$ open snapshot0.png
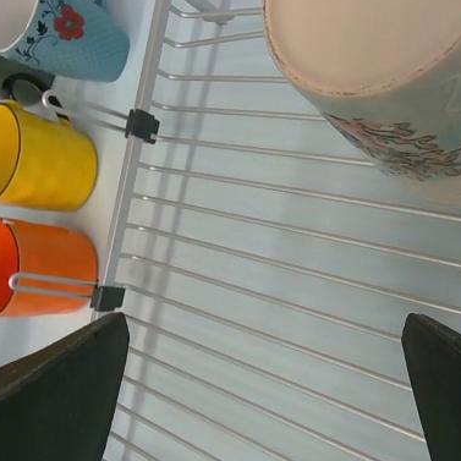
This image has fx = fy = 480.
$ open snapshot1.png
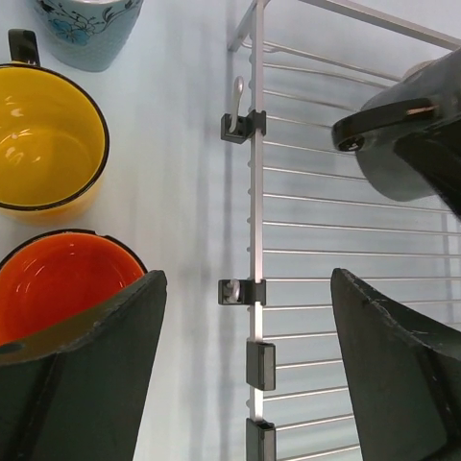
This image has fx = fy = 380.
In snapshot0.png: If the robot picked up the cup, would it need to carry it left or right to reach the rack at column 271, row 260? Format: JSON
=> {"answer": "right"}
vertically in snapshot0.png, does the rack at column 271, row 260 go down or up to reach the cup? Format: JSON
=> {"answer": "up"}
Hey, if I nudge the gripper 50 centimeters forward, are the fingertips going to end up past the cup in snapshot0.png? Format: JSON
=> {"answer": true}
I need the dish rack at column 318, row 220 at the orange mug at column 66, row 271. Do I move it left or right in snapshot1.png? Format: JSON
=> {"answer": "left"}
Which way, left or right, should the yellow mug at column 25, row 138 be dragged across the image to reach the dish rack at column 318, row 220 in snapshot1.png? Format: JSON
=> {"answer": "right"}
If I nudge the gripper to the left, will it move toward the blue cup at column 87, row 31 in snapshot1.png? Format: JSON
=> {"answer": true}
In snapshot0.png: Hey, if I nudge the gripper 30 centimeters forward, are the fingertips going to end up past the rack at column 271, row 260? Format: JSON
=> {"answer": true}
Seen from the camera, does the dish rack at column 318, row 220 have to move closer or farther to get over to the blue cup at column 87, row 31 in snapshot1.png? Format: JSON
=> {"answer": "closer"}
